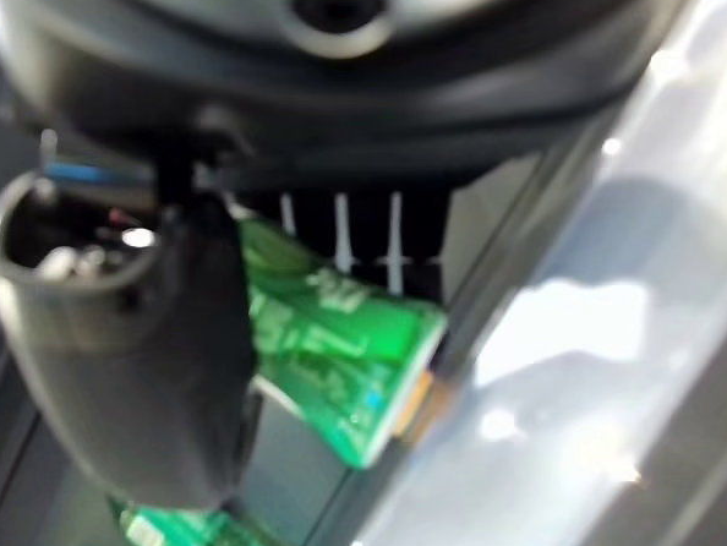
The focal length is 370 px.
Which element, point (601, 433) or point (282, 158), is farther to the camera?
point (601, 433)

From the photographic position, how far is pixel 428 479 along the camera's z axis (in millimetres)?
95

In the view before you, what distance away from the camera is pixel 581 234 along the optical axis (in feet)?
0.299

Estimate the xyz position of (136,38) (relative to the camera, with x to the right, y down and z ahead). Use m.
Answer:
(-0.025, -0.026, 0.041)

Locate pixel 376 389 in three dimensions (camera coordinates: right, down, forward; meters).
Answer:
(0.003, 0.032, 0.099)

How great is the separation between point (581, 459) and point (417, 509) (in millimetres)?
42

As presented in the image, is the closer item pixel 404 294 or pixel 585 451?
pixel 585 451

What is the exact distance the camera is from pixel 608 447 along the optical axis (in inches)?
3.45

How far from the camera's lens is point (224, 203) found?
7.1 cm

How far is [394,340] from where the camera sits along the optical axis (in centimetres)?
10.2

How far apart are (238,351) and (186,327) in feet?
0.046

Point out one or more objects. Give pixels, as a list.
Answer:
- green can (333, 353)

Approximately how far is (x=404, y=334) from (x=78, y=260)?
2.93 inches

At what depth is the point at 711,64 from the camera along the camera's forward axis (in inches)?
3.36

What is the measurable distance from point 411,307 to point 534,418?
1.60 inches

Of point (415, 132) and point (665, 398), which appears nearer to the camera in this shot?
point (415, 132)

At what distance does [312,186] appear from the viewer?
0.273 feet

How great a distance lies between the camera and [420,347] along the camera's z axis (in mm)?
102
